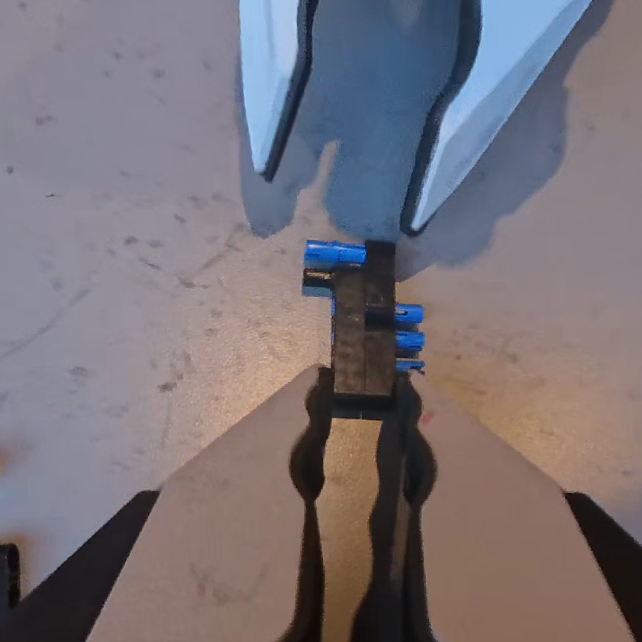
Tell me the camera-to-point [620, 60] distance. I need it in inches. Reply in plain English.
Point [620, 60] has a depth from the camera of 8.4 in.
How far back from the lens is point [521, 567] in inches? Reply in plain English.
The camera is separated from point [521, 567] by 2.9 in.
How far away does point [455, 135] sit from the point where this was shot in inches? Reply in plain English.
The estimated depth of point [455, 135] from the camera is 5.7 in.
